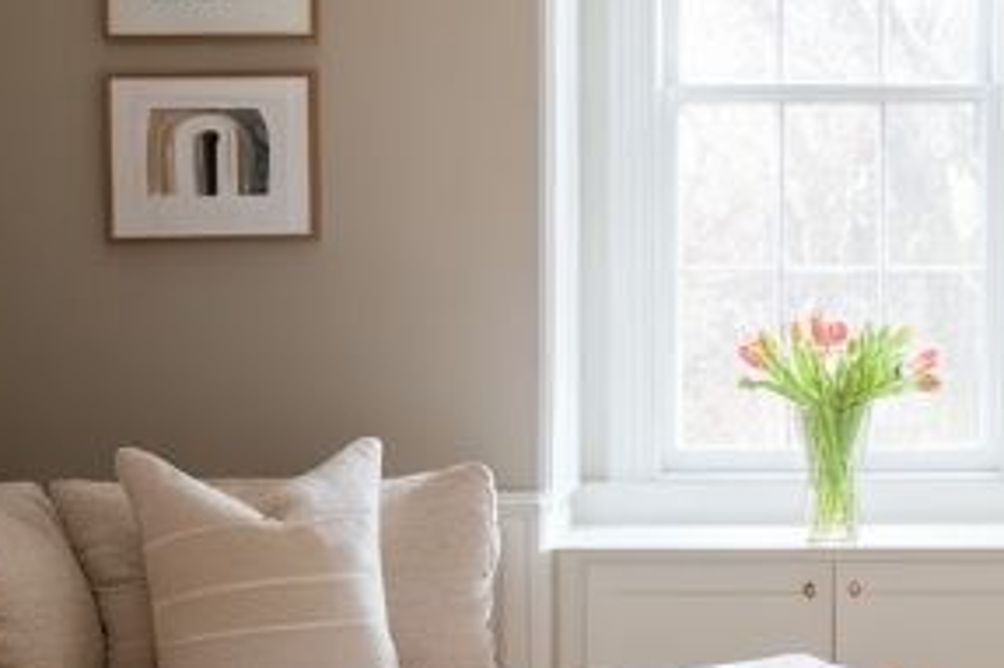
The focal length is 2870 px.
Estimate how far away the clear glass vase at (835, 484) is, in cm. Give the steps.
Edge pixels: (835, 413), (835, 542)
Physical span ≈ 25.4 cm
Apparent span = 542 - 413 = 129 px
Distance = focal length * physical span / apparent span = 2870 * 25.4 / 129 = 565.1 cm
